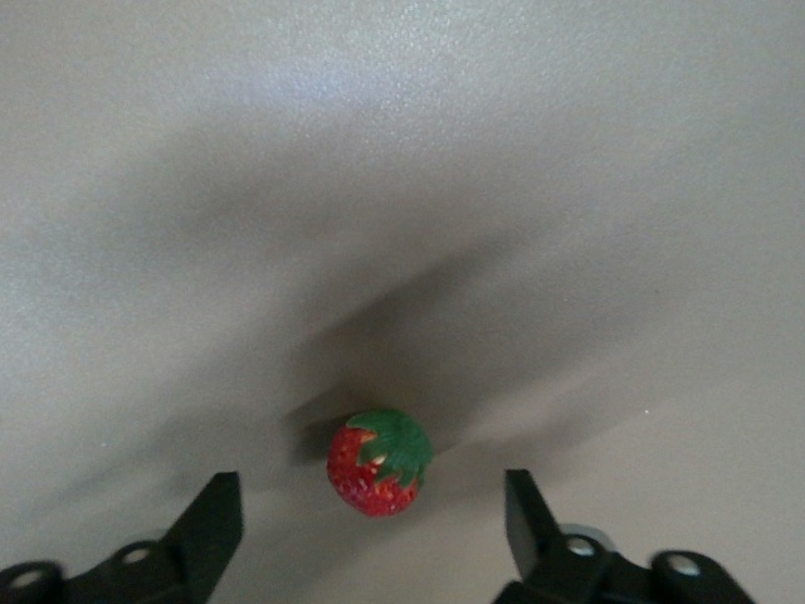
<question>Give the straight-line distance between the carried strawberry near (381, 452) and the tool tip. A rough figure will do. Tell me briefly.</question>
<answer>The distance from the fingertips to the carried strawberry near (381, 452) is 2 cm.</answer>
